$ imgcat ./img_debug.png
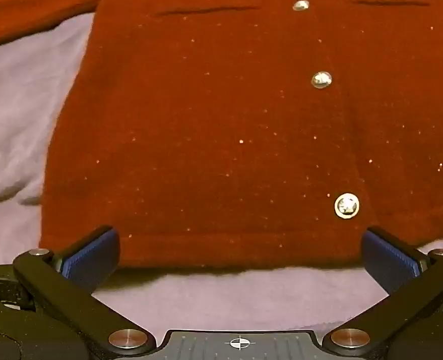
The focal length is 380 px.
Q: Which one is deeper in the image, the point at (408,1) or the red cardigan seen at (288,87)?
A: point at (408,1)
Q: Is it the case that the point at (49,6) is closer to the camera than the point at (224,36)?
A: no
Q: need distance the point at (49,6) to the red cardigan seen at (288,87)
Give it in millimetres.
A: 337
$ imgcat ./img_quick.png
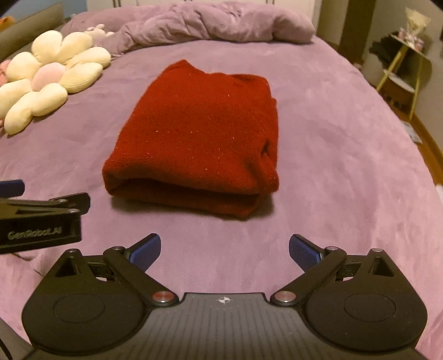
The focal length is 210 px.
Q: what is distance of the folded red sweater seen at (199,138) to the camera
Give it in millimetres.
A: 247
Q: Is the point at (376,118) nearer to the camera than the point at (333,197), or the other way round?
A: point at (333,197)
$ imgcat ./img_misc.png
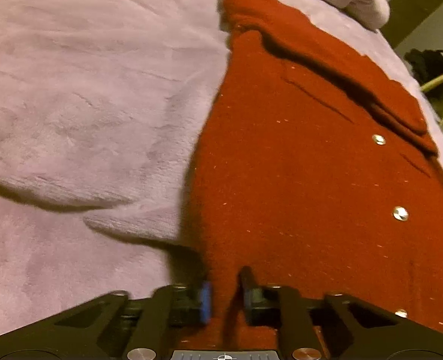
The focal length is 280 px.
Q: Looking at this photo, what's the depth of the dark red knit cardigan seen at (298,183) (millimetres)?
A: 208
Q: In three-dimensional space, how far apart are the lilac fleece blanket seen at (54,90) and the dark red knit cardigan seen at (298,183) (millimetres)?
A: 197
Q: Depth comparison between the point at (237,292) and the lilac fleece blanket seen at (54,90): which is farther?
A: lilac fleece blanket seen at (54,90)
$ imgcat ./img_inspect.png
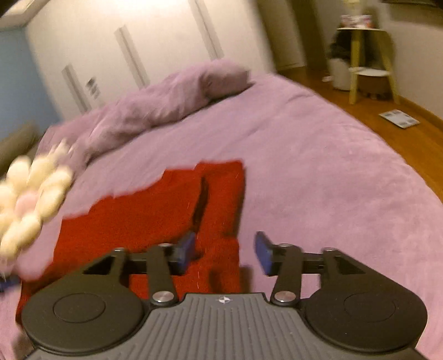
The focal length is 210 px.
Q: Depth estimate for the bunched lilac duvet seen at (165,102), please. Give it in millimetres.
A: 804
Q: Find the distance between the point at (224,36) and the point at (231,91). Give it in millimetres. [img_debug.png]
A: 74
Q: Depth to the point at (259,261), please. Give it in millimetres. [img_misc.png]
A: 158
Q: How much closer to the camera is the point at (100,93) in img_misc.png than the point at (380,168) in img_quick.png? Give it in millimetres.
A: 109
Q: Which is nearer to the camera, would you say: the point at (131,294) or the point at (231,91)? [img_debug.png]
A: point at (131,294)
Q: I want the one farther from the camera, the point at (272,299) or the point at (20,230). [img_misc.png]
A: point at (20,230)
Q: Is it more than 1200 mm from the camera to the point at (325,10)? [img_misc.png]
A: no
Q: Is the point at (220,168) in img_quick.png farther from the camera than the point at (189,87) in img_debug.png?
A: no
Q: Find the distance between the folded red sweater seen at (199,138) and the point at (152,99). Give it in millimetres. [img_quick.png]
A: 115
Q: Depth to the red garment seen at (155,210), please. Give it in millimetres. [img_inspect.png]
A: 347
